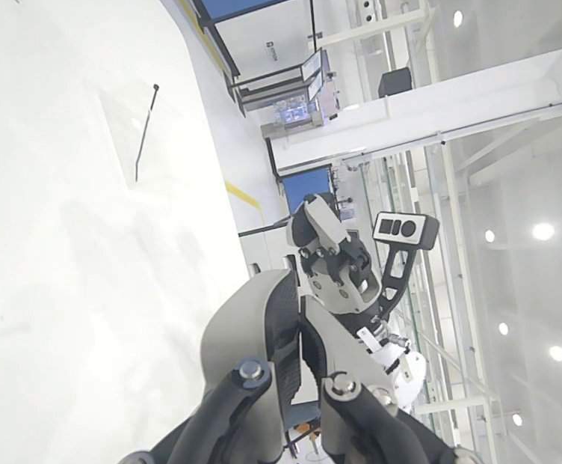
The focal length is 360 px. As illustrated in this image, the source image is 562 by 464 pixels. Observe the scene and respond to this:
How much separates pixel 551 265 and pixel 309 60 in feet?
10.800

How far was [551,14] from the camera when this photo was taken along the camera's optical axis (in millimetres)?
3183

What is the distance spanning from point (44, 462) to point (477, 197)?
5180 millimetres

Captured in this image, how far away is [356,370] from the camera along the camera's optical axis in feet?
0.301

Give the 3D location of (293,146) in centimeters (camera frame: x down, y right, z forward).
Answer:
(-104.8, 17.1, 455.7)

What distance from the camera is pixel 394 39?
4.739 metres

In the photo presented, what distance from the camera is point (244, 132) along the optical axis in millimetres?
3888

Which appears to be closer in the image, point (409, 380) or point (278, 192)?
point (409, 380)

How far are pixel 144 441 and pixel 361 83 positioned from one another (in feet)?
16.599

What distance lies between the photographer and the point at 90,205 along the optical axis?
29.4cm

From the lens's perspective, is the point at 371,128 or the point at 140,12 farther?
the point at 371,128

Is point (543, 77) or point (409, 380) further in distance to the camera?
point (543, 77)

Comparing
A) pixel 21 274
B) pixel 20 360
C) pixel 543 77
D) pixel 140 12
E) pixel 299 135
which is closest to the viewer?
pixel 20 360

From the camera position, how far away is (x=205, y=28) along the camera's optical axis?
3.102 metres

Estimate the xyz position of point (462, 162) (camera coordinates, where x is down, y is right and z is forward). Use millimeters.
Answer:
(-931, 2483, 4740)

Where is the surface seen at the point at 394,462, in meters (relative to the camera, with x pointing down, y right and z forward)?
(0.048, 0.024, 0.063)

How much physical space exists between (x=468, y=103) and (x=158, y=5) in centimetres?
363.5

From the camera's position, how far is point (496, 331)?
4279 millimetres

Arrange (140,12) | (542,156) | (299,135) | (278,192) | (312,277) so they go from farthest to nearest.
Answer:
(278,192) → (299,135) → (542,156) → (140,12) → (312,277)

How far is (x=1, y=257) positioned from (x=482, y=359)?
18.514 feet

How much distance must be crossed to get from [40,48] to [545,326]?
4735 millimetres

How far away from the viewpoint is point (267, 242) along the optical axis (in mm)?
1290

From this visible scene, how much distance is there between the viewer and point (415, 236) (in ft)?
1.130
